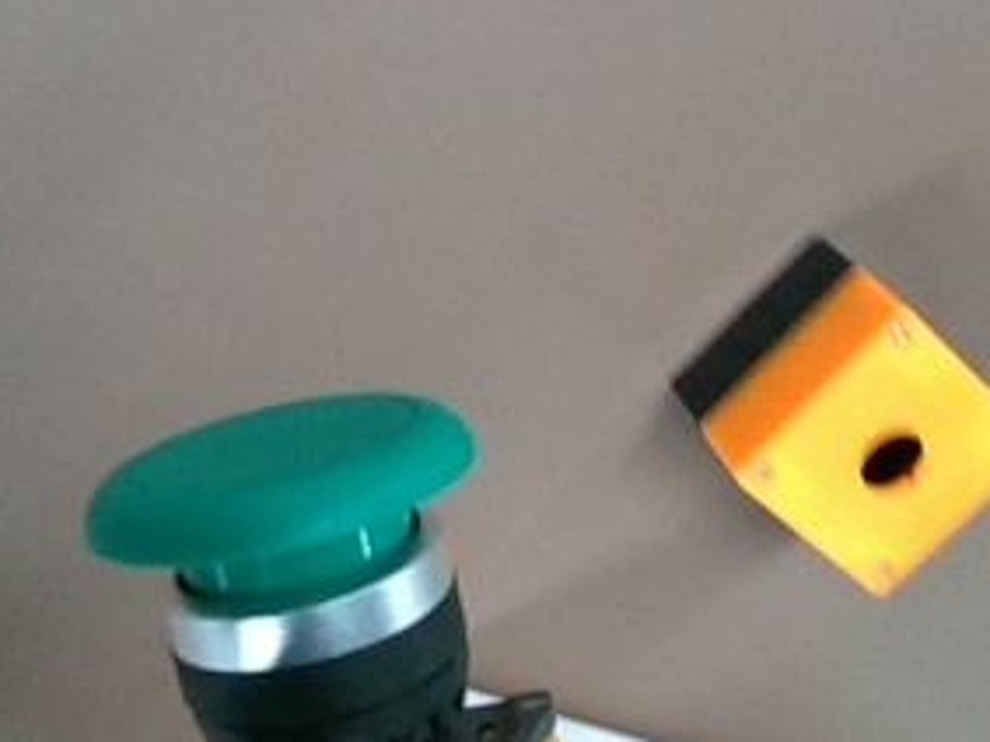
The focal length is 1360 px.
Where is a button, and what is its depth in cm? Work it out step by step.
Location: (281, 495)
Edges: (97, 552), (477, 457)
Span in pixels = √((477 - 97)² + (552 - 457)²) = 392 px
Real span ≈ 3.9 cm
Depth = focal length · real span / span in pixels = 1360 · 3.9 / 392 = 13.5 cm
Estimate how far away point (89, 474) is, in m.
0.431
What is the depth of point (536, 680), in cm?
51.6
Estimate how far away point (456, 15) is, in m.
0.384
